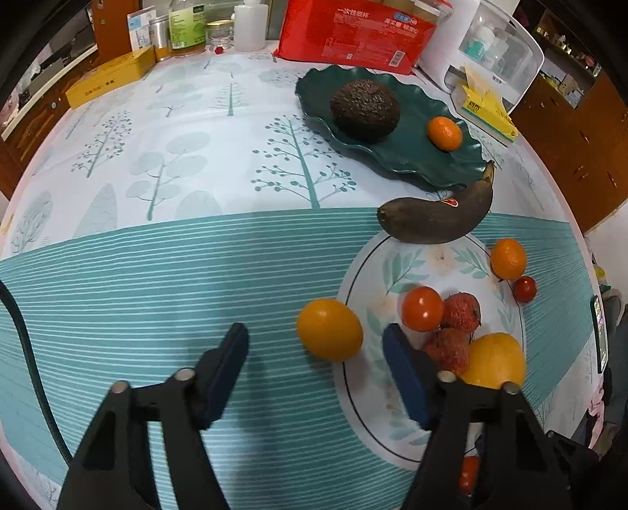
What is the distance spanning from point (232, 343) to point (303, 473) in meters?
0.09

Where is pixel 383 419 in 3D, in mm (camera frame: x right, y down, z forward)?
(44, 94, 122)

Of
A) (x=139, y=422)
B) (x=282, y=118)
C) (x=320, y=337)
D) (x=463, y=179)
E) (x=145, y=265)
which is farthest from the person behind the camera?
(x=282, y=118)

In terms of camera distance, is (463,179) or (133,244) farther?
(463,179)

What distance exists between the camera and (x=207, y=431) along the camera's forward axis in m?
0.10

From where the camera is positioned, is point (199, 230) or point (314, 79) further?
point (314, 79)

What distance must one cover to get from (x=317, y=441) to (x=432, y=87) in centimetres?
59.2

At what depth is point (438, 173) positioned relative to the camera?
208 millimetres

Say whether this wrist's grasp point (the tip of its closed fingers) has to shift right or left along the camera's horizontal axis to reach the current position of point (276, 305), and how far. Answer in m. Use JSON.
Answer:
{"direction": "left", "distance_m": 0.021}

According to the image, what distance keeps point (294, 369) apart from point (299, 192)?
0.12m

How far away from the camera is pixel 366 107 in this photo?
16.6cm

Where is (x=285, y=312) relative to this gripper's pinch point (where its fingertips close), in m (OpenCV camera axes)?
(-0.016, -0.007, 0.010)

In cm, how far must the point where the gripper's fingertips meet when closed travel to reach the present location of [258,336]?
3.1

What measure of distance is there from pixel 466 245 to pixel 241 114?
0.844 ft

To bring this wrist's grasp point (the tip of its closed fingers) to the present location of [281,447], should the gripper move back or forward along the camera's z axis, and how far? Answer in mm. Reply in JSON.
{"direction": "back", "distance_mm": 23}

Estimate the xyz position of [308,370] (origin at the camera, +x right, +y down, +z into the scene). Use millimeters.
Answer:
(-2, 59, 129)

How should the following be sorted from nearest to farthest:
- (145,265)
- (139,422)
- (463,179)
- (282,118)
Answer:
(139,422) → (145,265) → (463,179) → (282,118)

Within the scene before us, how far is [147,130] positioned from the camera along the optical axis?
18.6 centimetres

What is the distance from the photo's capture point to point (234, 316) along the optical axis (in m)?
0.13

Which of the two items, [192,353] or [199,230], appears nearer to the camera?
[192,353]

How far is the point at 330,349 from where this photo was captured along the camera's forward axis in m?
0.11

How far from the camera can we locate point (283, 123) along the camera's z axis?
21.0 cm

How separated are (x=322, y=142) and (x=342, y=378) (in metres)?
0.20

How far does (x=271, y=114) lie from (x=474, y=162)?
23.8 cm

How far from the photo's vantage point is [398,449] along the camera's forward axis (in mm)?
114

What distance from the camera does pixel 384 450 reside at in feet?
0.37

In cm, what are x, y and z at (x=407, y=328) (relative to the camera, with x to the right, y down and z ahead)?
(6.3, 4.2, 14.7)
